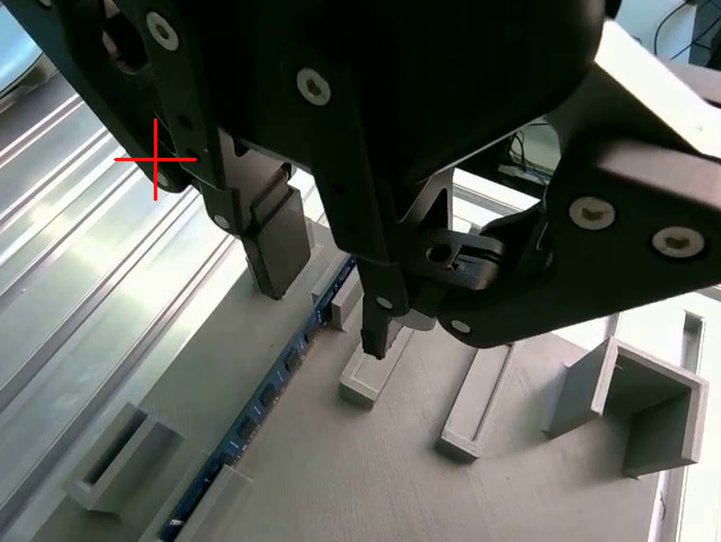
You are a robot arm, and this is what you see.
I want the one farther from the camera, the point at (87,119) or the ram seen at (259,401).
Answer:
the point at (87,119)
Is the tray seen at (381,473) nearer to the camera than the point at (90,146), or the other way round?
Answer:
the tray seen at (381,473)
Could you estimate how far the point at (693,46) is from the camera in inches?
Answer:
63.7 inches
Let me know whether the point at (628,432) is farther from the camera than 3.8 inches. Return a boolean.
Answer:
true
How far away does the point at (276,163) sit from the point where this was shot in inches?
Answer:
4.8 inches
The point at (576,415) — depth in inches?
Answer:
6.6 inches
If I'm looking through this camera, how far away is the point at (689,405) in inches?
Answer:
6.4 inches
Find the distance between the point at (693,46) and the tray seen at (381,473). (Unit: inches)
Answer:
82.2 inches
